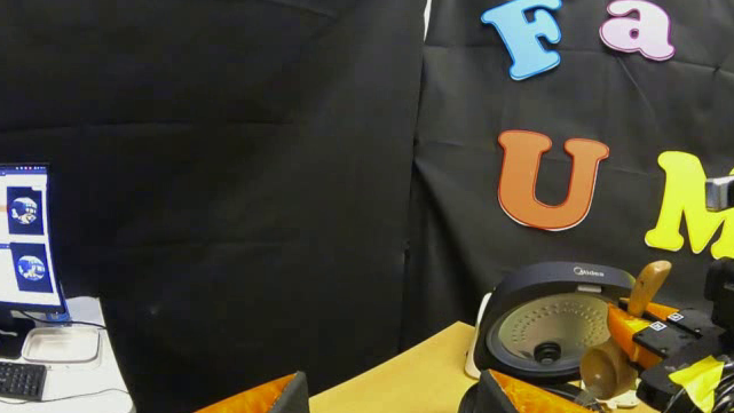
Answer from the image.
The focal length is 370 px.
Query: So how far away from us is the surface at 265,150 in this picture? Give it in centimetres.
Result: 88.7 centimetres
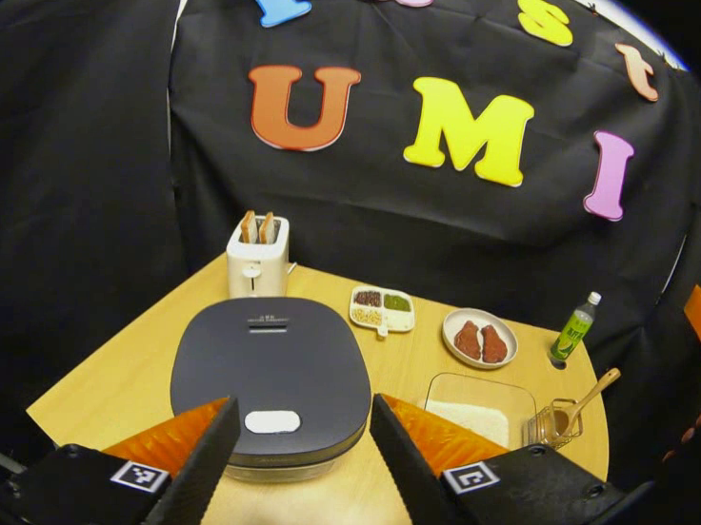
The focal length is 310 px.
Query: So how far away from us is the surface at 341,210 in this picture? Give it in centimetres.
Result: 81.1 centimetres
